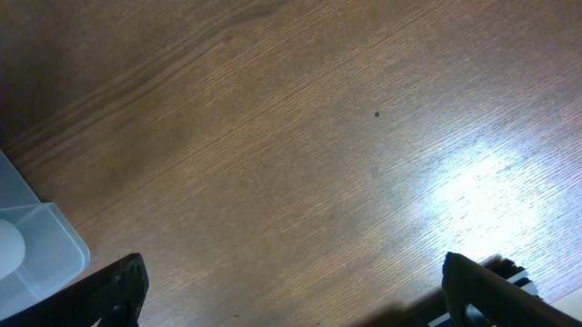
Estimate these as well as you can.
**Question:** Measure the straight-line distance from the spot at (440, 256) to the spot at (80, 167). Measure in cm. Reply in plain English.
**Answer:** It's about 36.2 cm.

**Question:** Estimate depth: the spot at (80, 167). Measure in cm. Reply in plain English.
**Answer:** The camera is 28.6 cm from the spot at (80, 167).

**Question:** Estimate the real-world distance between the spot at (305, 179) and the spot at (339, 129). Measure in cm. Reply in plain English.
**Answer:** It's about 5.7 cm.

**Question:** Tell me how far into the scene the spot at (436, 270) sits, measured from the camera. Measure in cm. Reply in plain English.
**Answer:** The camera is 28.8 cm from the spot at (436, 270).

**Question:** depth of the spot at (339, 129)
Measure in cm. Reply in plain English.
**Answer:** Roughly 27.8 cm from the viewpoint.

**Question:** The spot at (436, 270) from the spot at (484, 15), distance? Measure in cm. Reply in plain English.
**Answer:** Around 24.3 cm, point to point.

